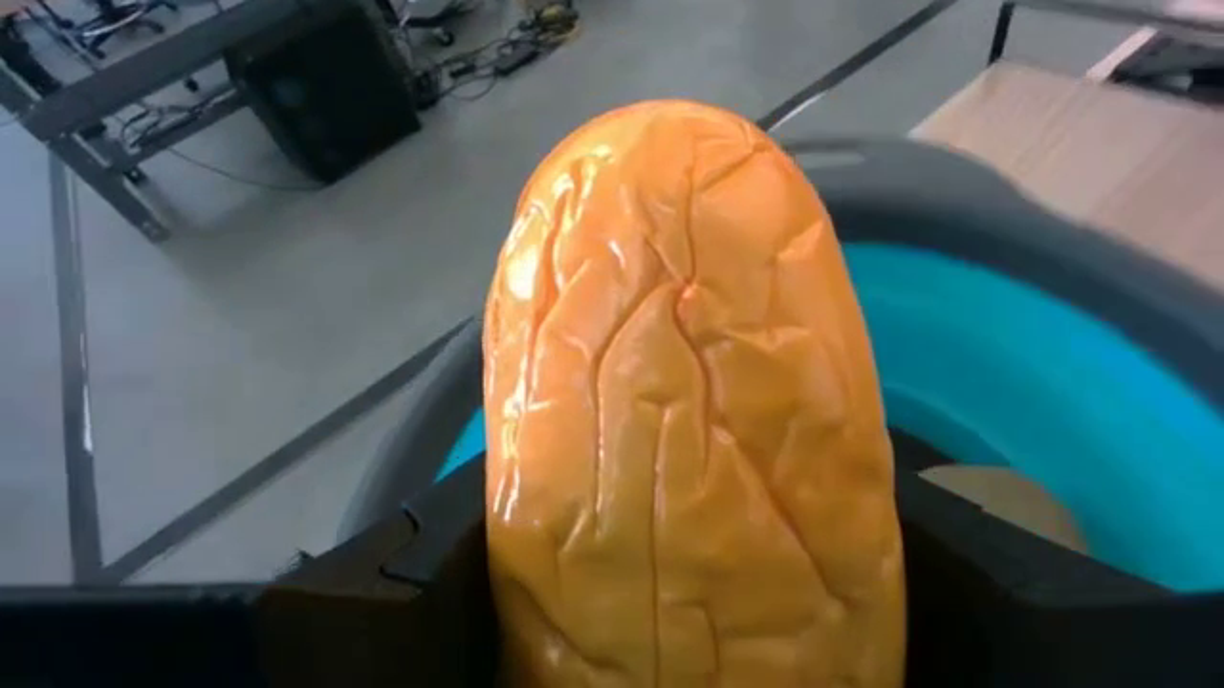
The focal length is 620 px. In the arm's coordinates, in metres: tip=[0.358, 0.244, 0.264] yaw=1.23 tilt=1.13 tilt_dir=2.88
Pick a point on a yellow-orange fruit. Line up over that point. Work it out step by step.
Yellow-orange fruit: pixel (691, 383)
Where the gripper would land: (674, 457)
Offset right in the image ≈ 0.005 m
Offset up in the image ≈ -0.017 m (as if seen from straight overhead; perspective puts the point's pixel above the landing spot)
Image right, in the arm's axes = (cos(yaw), sin(yaw)) = (cos(1.23), sin(1.23)) = (0.334, 0.942)
Image up, in the arm's axes = (-sin(yaw), cos(yaw)) = (-0.942, 0.334)
Move = offset right × image right + offset up × image up = 0.005 × (0.334, 0.942) + (-0.017) × (-0.942, 0.334) = (0.018, -0.001) m
Goal = tip + move = (0.358, 0.244) + (0.018, -0.001) = (0.376, 0.243) m
Distance to move = √(0.018² + (-0.001)²) = 0.018 m
Lined up to begin with (within 0.02 m)? 0.018 < 0.02, so yes
